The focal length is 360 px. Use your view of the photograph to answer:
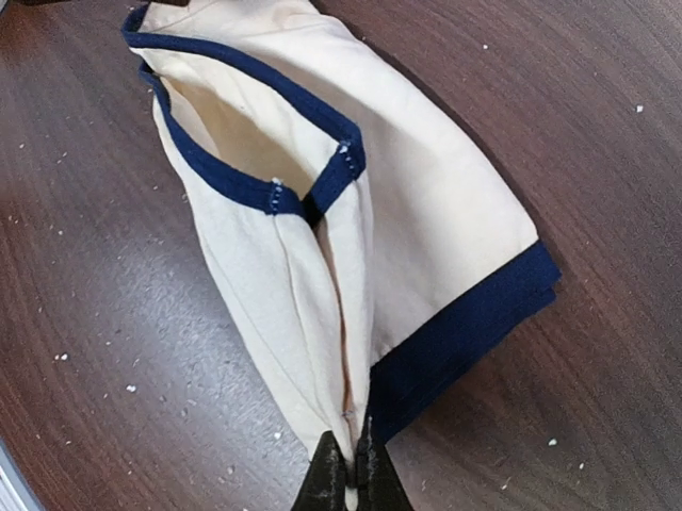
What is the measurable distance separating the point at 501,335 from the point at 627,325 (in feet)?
0.19

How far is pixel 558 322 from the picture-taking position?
118 mm

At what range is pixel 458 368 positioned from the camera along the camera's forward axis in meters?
0.12

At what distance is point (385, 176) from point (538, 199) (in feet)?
0.20

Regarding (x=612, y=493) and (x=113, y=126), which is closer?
(x=612, y=493)

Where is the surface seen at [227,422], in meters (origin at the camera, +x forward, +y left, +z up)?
(0.130, 0.048, -0.069)

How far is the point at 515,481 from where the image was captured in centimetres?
11.4

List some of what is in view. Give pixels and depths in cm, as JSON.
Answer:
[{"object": "navy waistband", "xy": [469, 319], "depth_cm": 11.9}, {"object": "underwear", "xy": [320, 213], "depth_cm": 9.7}]

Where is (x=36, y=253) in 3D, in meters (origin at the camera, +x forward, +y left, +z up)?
(0.153, 0.176, -0.001)

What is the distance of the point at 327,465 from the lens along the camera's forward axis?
0.07 metres

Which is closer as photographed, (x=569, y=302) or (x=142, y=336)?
(x=569, y=302)

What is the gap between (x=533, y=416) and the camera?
0.12 metres

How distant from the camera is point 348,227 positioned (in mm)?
96

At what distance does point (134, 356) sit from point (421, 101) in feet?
0.52

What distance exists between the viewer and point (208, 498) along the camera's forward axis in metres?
0.13

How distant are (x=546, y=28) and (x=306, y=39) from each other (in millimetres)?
111

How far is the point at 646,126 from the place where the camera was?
118 millimetres

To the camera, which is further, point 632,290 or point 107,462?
point 107,462
